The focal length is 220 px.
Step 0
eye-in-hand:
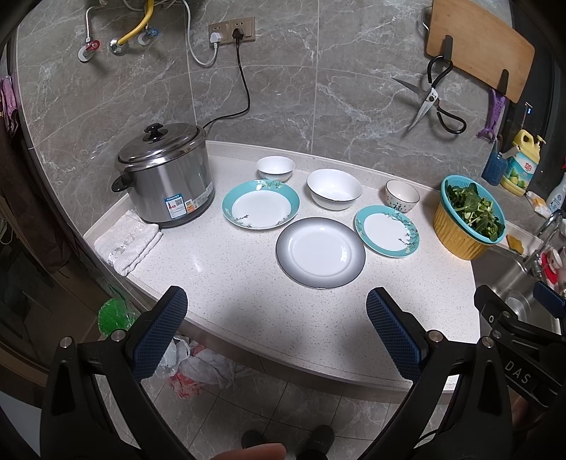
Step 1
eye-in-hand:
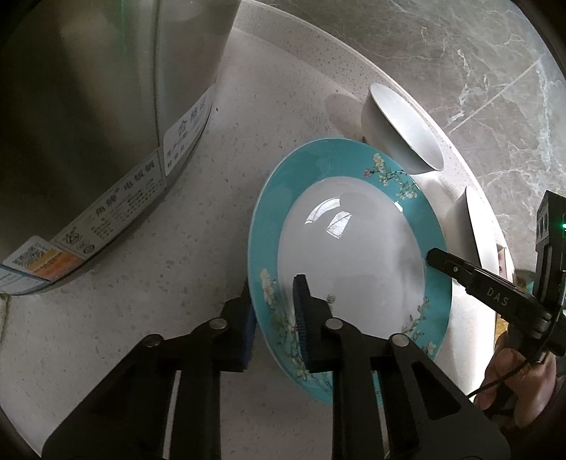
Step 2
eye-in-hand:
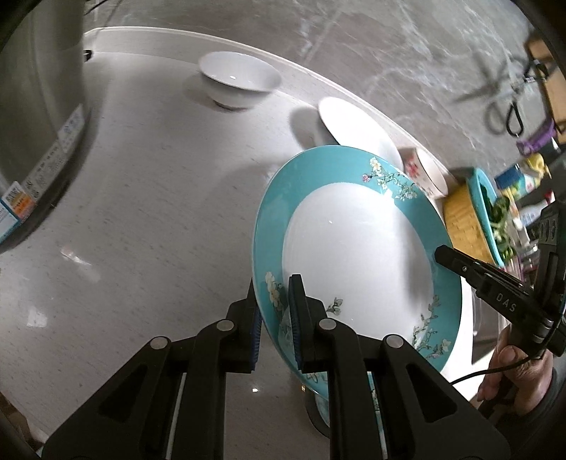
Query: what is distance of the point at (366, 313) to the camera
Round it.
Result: 15 centimeters
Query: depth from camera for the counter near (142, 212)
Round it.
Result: 18 centimeters
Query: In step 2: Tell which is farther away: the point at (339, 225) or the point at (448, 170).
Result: the point at (448, 170)
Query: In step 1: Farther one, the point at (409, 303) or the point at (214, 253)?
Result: the point at (409, 303)
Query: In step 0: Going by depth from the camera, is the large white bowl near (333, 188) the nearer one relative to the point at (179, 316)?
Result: no
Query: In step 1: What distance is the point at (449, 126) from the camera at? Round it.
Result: 26 centimeters
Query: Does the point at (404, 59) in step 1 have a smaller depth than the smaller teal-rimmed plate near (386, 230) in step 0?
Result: yes
